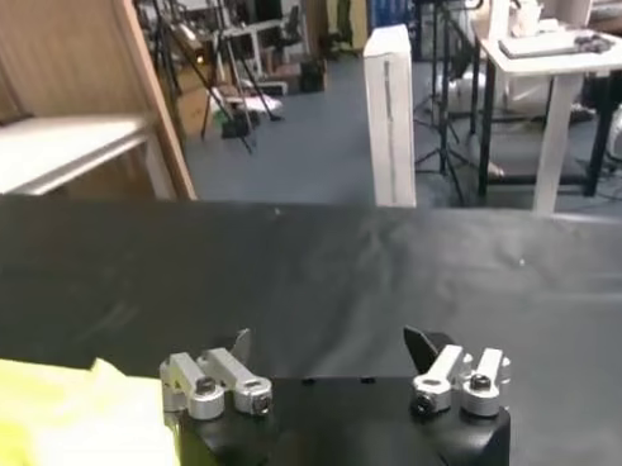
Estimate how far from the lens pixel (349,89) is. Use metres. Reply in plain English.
Around 4.79 m.

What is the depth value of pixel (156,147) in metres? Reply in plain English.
Depth: 1.29 m.

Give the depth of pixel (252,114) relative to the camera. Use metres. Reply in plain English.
Pixel (252,114) sits about 4.22 m away.

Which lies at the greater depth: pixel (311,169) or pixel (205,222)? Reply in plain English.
I'd go with pixel (311,169).

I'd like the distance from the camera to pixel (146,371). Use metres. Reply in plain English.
Pixel (146,371) sits about 0.34 m away.

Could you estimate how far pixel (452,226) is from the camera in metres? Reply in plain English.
Around 0.46 m.

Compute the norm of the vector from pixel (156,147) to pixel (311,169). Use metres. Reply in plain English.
About 1.72 m.

